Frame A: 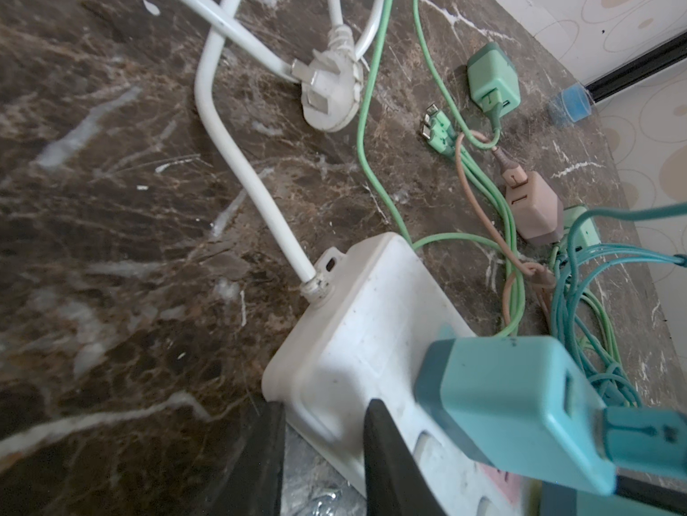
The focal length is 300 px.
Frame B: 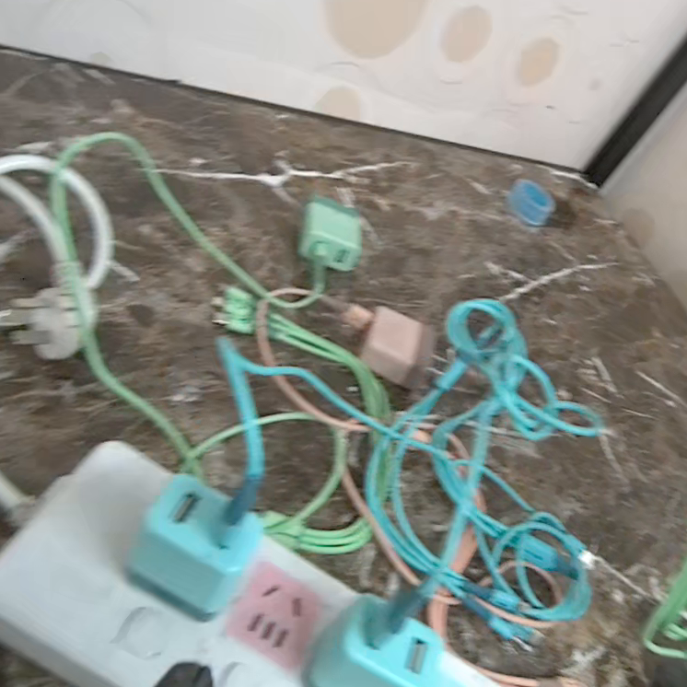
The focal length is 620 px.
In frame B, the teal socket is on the left.
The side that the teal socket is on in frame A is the right.
